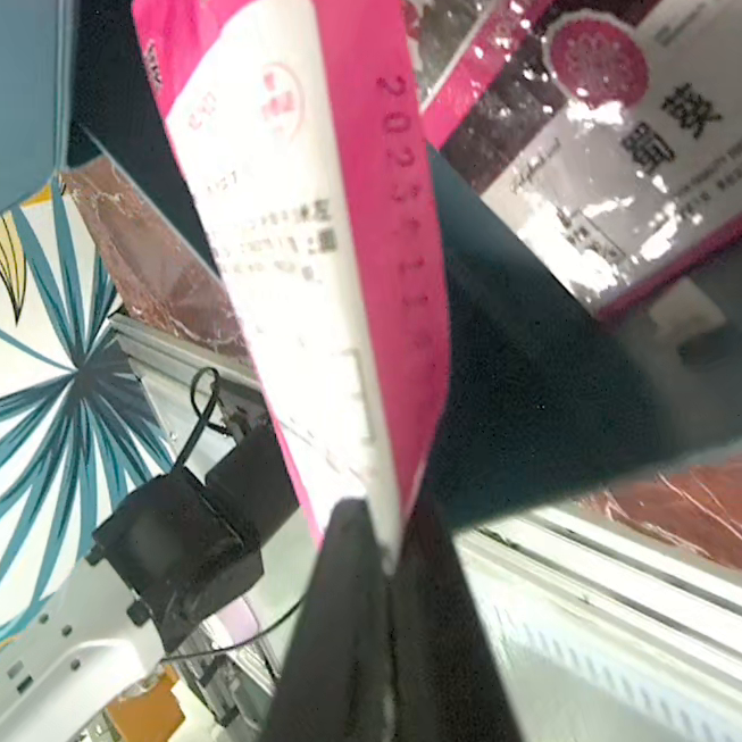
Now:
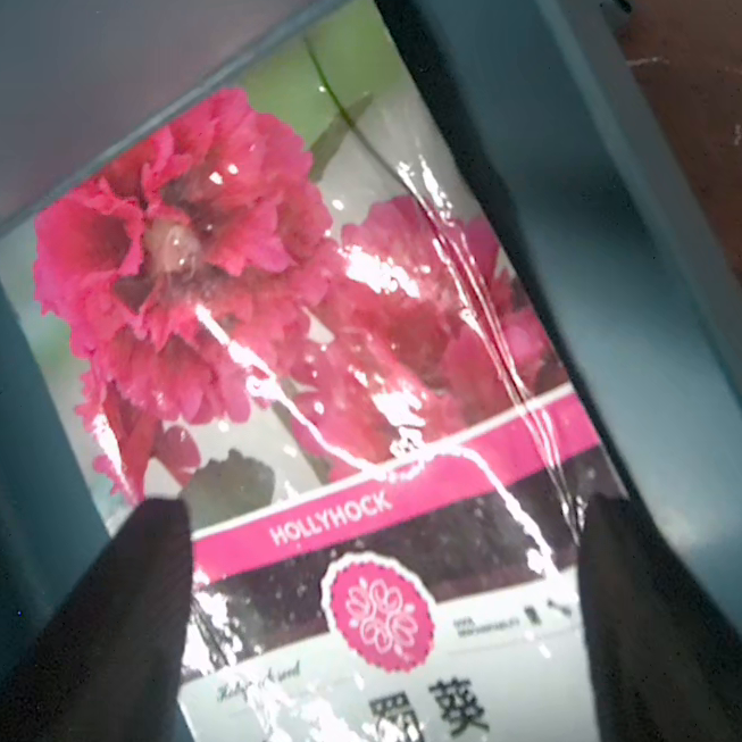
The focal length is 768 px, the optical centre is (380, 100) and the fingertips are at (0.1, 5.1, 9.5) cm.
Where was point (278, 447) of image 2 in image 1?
out of view
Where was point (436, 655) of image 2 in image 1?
[654, 74]
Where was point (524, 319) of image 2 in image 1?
out of view
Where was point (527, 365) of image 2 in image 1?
out of view
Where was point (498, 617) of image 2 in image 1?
[687, 10]
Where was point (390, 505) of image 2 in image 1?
out of view
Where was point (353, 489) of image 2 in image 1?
out of view
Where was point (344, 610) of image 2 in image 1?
[570, 76]
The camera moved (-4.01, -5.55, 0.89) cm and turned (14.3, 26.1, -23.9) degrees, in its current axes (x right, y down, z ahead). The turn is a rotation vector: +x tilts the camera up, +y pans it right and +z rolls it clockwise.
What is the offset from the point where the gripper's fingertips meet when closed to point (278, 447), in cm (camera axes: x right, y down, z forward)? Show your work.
In image 1: out of view, so can't triangulate
Depth ≈ 15.6 cm
Right of the camera ≈ -2.1 cm
Down from the camera ≈ 6.6 cm
Offset = (right, down, depth) - fingertips = (-2.1, 6.6, 15.6) - (0.1, 5.1, 9.5) = (-2.2, 1.5, 6.1) cm
Would the fingertips close on that exact spot? no
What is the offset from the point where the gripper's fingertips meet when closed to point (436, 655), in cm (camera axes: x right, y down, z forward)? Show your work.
In image 1: (654, 74)
Lens distortion: small, but non-square pixels can throw off triangulation
Depth ≈ 14.8 cm
Right of the camera ≈ 1.1 cm
Down from the camera ≈ 10.0 cm
Offset = (right, down, depth) - fingertips = (1.1, 10.0, 14.8) - (0.1, 5.1, 9.5) = (1.0, 4.9, 5.3) cm
Would the fingertips close on that exact spot? no
